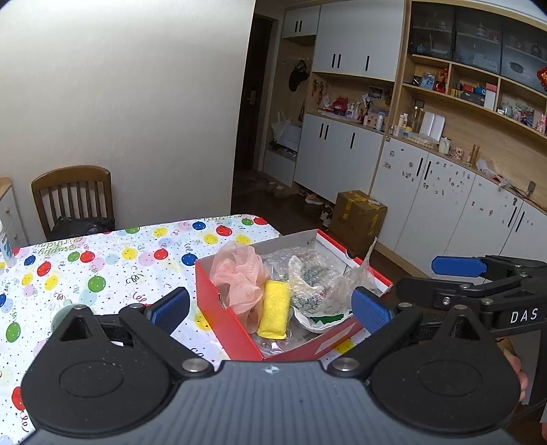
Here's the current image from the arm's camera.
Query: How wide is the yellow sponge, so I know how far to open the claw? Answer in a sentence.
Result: That'd be about 0.038 meters.
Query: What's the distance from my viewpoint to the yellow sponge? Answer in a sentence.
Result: It's roughly 0.368 meters from the lens.
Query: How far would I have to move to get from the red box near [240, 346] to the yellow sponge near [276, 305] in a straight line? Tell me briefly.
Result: Approximately 0.083 meters.
